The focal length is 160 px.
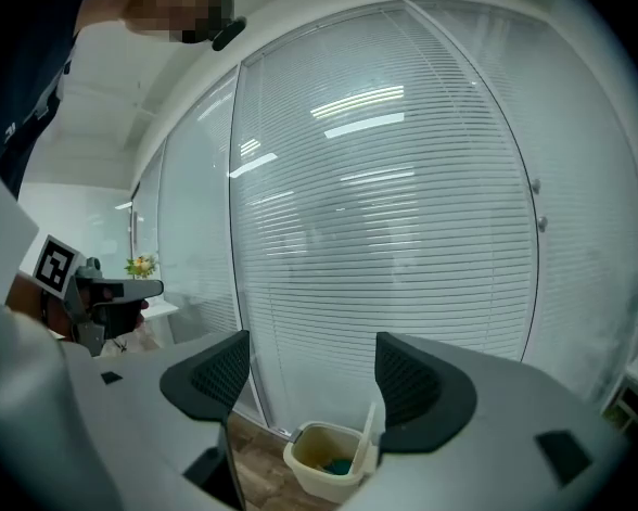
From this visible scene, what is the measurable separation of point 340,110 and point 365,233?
39.3 cm

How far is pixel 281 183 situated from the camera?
1.645 ft

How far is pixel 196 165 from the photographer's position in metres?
0.696

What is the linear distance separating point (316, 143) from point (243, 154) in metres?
0.328

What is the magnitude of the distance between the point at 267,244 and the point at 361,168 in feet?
1.255

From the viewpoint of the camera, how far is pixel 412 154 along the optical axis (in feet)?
1.125

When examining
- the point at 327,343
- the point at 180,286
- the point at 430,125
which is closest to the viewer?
the point at 430,125

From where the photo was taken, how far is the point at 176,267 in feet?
2.883

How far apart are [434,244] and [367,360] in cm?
37.7

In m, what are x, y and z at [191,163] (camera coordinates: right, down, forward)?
(-0.737, -0.528, 0.721)

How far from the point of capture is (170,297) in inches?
39.10

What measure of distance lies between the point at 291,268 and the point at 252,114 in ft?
2.202

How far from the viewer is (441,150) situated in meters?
0.311

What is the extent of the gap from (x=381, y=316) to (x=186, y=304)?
1139 millimetres

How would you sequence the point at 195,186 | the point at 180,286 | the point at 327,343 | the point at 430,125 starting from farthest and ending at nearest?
the point at 180,286, the point at 195,186, the point at 327,343, the point at 430,125

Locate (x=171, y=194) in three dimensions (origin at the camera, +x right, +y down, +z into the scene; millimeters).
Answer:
(-999, -404, 844)

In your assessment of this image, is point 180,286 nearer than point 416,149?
No

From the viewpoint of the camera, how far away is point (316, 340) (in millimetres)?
507

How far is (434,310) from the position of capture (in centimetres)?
35.5

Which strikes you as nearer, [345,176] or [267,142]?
[345,176]

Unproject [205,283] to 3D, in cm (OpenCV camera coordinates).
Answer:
(-57.7, 14.9, 73.4)

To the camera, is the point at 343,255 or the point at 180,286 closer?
the point at 343,255

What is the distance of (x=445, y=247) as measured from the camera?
33.6 cm
